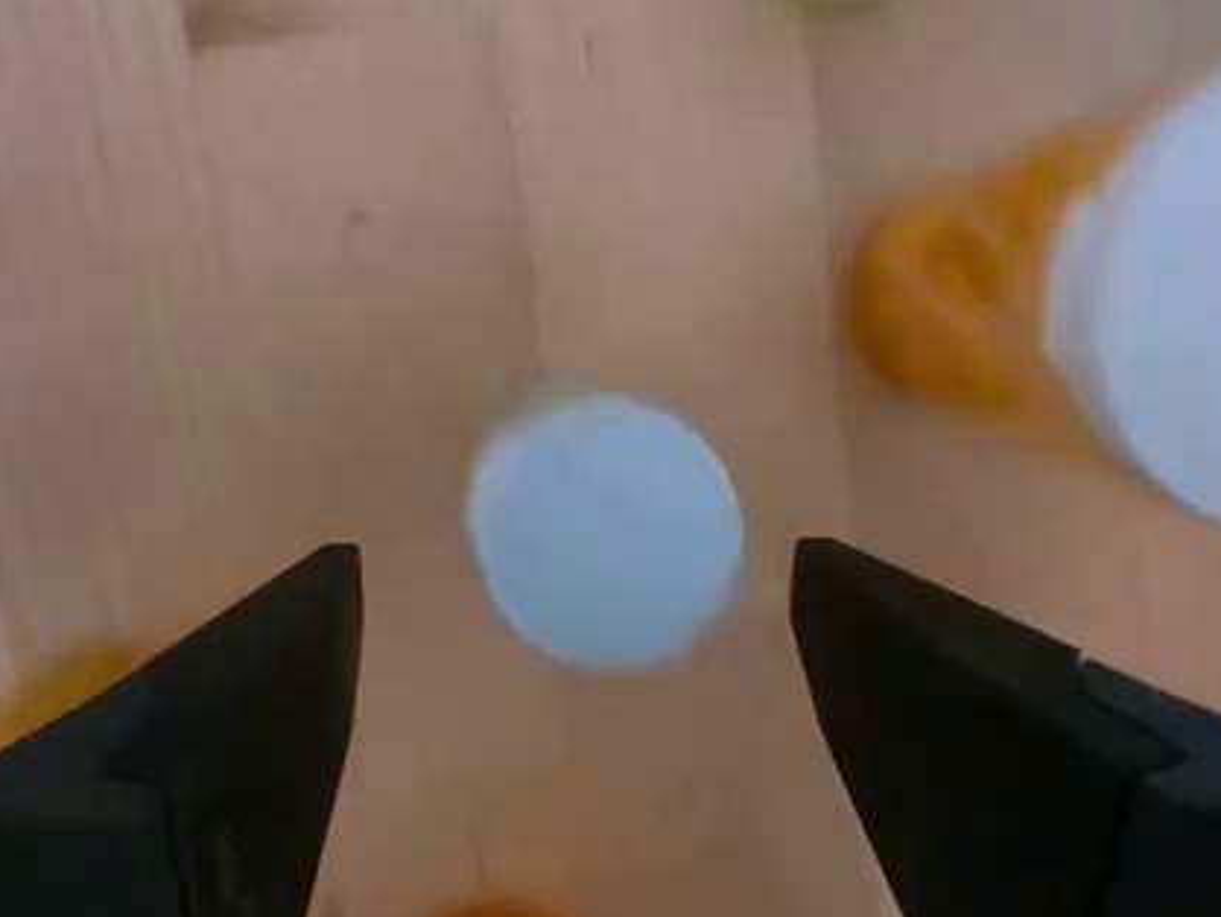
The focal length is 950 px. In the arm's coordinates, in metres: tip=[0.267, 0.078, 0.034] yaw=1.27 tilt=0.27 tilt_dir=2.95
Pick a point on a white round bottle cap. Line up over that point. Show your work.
White round bottle cap: at (600, 532)
Where the gripper would land: (590, 590)
Offset right in the picture ≈ -0.001 m
Offset up in the picture ≈ 0.010 m
Picture right, in the arm's axes = (cos(yaw), sin(yaw)) = (cos(1.27), sin(1.27)) = (0.296, 0.955)
Picture up, in the arm's axes = (-sin(yaw), cos(yaw)) = (-0.955, 0.296)
Move = offset right × picture right + offset up × picture up = -0.001 × (0.296, 0.955) + 0.010 × (-0.955, 0.296) = (-0.010, 0.002) m
New position = tip + move = (0.267, 0.078) + (-0.010, 0.002) = (0.257, 0.080) m
Distance to move = √((-0.010)² + 0.002²) = 0.010 m
Lined up before the move (within 0.02 m)? 0.010 < 0.02, so yes
